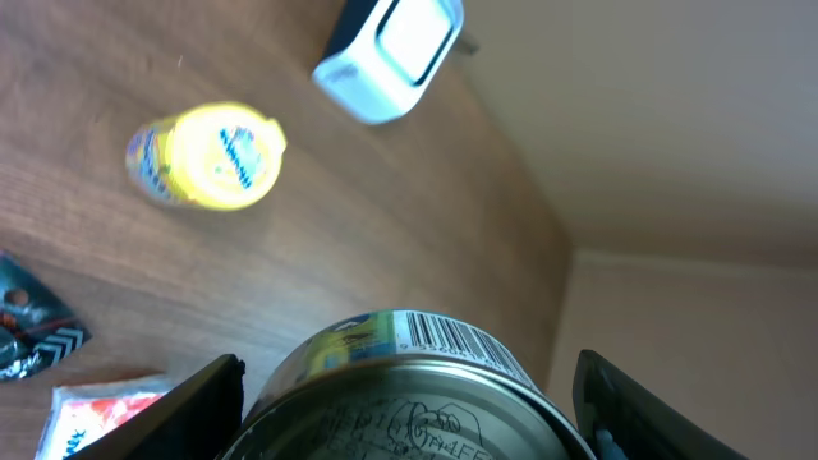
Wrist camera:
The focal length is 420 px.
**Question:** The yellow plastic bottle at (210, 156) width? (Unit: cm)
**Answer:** Roughly 5.6cm.

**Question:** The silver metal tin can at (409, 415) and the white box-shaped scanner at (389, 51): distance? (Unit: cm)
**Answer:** I get 33.7cm.

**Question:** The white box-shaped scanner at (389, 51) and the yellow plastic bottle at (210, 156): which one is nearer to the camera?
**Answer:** That would be the yellow plastic bottle.

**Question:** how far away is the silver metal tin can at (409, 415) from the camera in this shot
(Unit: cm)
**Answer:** Somewhere near 7.8cm.

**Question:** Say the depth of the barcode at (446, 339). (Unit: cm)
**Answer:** Approximately 8.9cm.

